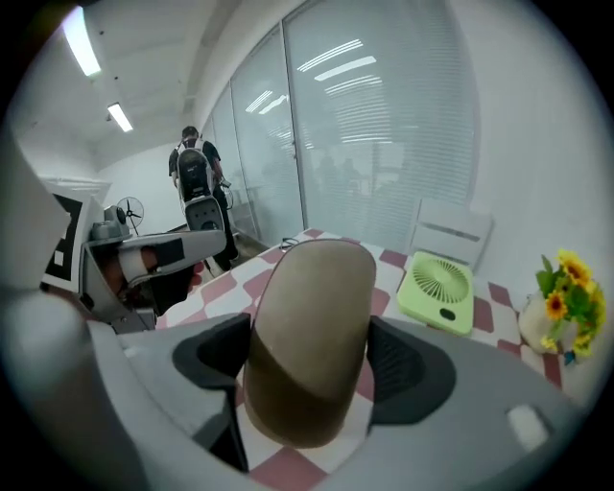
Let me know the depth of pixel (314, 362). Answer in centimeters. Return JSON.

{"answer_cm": 6.2}

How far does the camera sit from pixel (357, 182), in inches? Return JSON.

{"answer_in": 30.9}

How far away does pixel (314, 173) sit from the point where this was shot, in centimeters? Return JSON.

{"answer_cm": 96.4}

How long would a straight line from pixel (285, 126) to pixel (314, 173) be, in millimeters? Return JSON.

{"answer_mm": 460}

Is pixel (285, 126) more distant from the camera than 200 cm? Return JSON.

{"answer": false}

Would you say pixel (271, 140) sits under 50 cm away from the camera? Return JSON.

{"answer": false}

